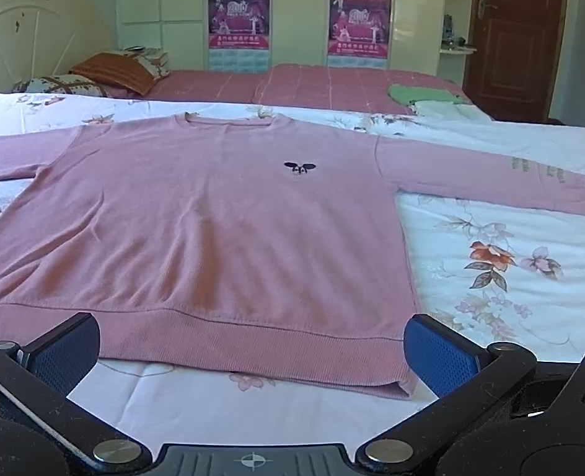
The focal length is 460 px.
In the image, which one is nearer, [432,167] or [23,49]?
[432,167]

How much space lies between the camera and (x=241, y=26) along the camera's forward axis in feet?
8.321

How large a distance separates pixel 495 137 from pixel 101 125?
2.197ft

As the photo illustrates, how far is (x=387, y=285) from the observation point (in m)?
0.378

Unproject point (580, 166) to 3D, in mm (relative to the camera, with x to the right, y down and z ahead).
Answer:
(477, -108, 648)

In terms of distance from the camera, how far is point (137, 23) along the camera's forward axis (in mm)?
2492

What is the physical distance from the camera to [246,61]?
8.683 feet

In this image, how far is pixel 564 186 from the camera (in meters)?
0.579

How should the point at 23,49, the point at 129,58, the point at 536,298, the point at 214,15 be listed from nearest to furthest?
the point at 536,298 → the point at 23,49 → the point at 129,58 → the point at 214,15

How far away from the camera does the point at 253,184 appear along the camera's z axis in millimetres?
532

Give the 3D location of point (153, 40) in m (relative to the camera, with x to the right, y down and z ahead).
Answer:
(-0.838, -1.204, 2.557)

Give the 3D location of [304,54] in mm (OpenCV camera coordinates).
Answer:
(85, -1094, 2628)

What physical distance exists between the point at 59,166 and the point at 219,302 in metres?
0.367

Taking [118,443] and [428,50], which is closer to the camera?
[118,443]

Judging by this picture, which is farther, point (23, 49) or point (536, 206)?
point (23, 49)

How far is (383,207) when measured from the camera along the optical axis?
1.649ft

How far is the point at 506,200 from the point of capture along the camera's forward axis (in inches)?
21.35

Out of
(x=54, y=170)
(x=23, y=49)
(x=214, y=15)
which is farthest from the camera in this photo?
(x=214, y=15)

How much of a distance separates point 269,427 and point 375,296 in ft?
0.478

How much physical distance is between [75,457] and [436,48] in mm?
2955

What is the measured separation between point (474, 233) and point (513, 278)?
0.276ft

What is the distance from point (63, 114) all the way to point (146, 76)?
1326mm

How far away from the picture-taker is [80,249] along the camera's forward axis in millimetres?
409
